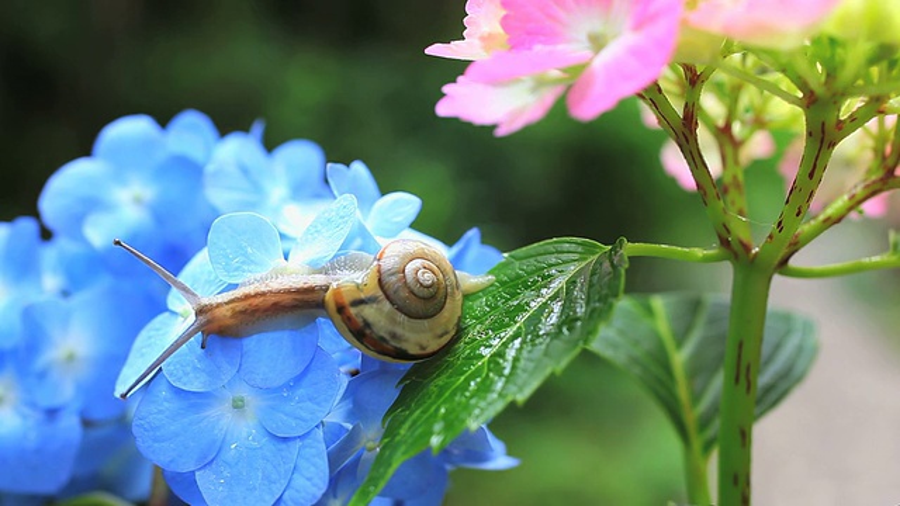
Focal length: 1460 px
### The brown striped shell at x=400, y=304 width? Use cm.
2.0

### The pink petal at x=498, y=103 — how long is it? Use cm.
1.7

### 6 centimetres wide hole, the blue hydrangea flower at x=135, y=189 pass or not
Return a boolean.
True

### The pink petal at x=498, y=103 and the green leaf at x=698, y=356: which one is nearer to the camera?
pink petal

### Which is further into the scene, the brown striped shell at x=400, y=304 or the blue hydrangea flower at x=135, y=189?
blue hydrangea flower

